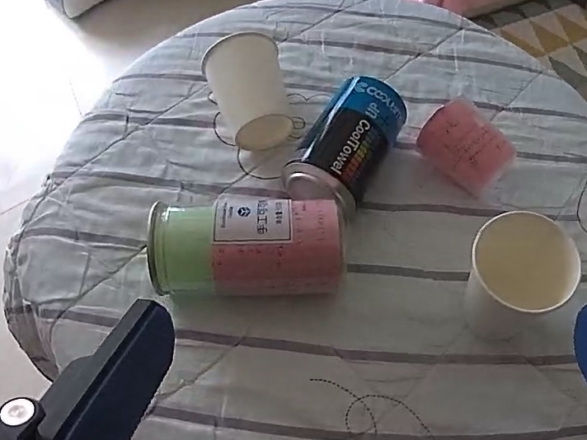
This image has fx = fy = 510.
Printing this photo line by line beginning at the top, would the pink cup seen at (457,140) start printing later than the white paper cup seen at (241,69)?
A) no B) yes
B) yes
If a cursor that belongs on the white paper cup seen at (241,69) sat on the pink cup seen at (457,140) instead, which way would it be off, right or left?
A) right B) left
A) right
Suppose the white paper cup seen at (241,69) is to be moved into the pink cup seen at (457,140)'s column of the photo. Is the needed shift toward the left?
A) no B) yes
A) no
